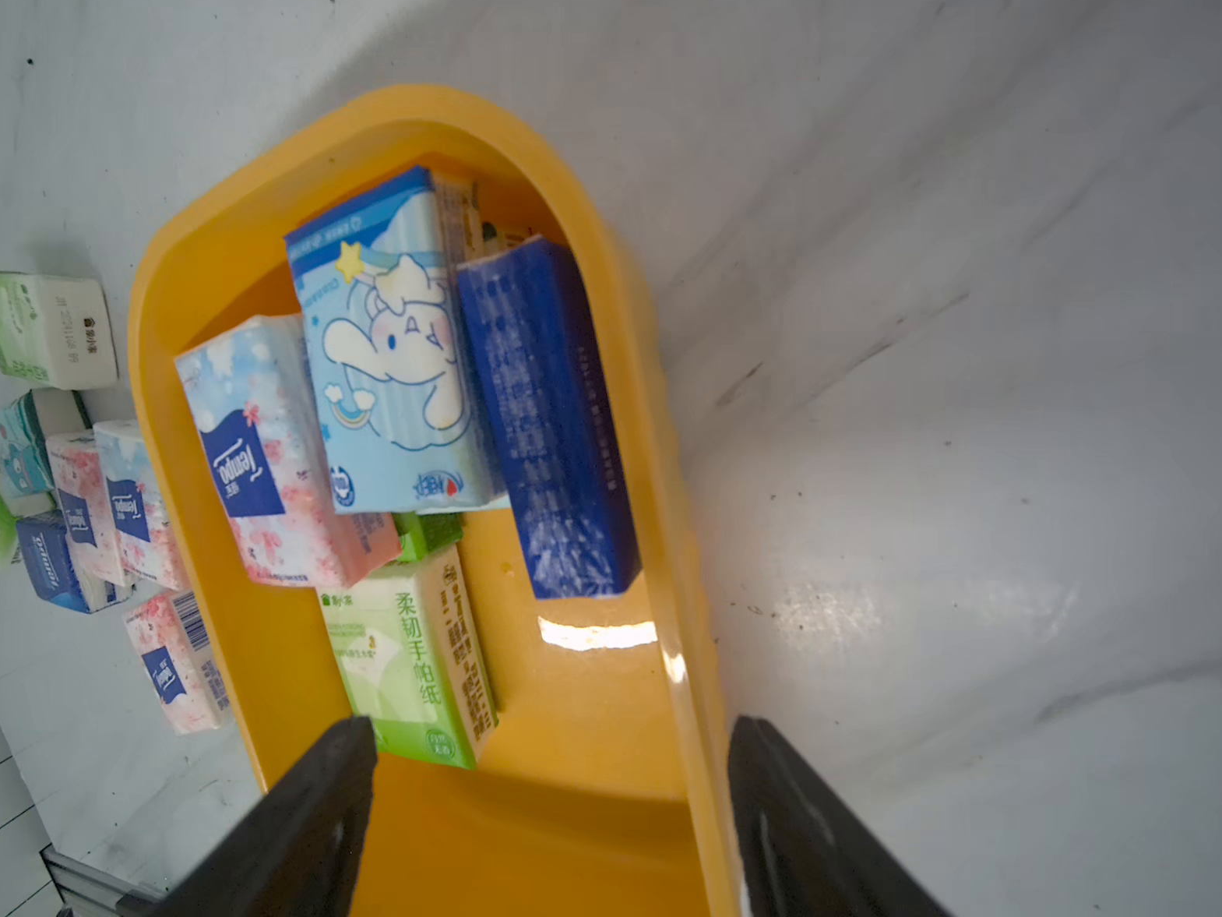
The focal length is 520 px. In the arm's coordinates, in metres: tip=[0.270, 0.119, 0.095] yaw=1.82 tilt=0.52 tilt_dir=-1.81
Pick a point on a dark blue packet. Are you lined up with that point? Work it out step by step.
Dark blue packet: at (527, 315)
Spot straight below the gripper: (672, 565)
Offset right in the picture ≈ -0.020 m
Offset up in the picture ≈ 0.071 m
Picture right, in the arm's axes = (cos(yaw), sin(yaw)) = (cos(1.82), sin(1.82)) = (-0.247, 0.969)
Picture up, in the arm's axes = (-sin(yaw), cos(yaw)) = (-0.969, -0.247)
Move = offset right · picture right + offset up · picture up = -0.020 · (-0.247, 0.969) + 0.071 · (-0.969, -0.247) = (-0.064, -0.037) m
New position = tip + move = (0.270, 0.119) + (-0.064, -0.037) = (0.206, 0.082) m
Length of the move = √((-0.064)² + (-0.037)²) = 0.074 m
Lined up (within 0.02 m)? 0.074 ≥ 0.02, so no
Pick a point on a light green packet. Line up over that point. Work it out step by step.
Light green packet: at (403, 633)
Spot straight below the gripper: (672, 565)
Offset right in the picture ≈ -0.079 m
Offset up in the picture ≈ -0.024 m
Picture right, in the arm's axes = (cos(yaw), sin(yaw)) = (cos(1.82), sin(1.82)) = (-0.247, 0.969)
Picture up, in the arm's axes = (-sin(yaw), cos(yaw)) = (-0.969, -0.247)
Move = offset right · picture right + offset up · picture up = -0.079 · (-0.247, 0.969) + (-0.024) · (-0.969, -0.247) = (0.043, -0.071) m
New position = tip + move = (0.270, 0.119) + (0.043, -0.071) = (0.313, 0.048) m
Length of the move = √(0.043² + (-0.071)²) = 0.083 m
Lined up already (within 0.02 m)? 0.083 ≥ 0.02, so no
